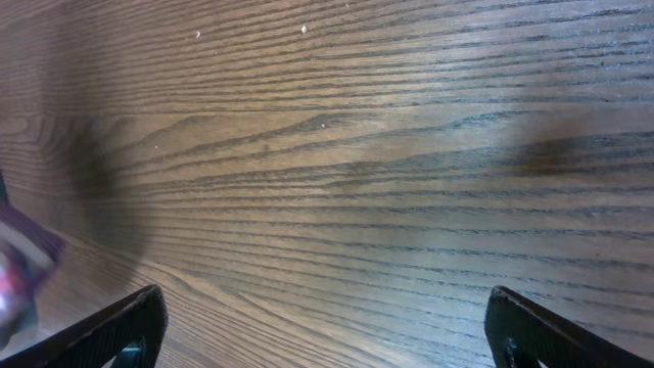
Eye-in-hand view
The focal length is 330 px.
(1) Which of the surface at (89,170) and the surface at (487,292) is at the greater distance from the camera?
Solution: When the surface at (89,170) and the surface at (487,292) are compared by camera distance, the farther is the surface at (89,170).
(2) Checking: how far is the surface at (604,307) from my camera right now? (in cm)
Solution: From the lens, the surface at (604,307) is about 12.3 cm away.
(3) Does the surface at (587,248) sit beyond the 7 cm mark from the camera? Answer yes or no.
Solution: yes
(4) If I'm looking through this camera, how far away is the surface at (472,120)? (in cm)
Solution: Measured from the camera, the surface at (472,120) is 13.2 cm away.
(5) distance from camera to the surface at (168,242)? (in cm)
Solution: The surface at (168,242) lies at roughly 25.9 cm from the camera.
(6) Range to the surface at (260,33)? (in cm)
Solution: The distance from the camera to the surface at (260,33) is 17.5 cm.
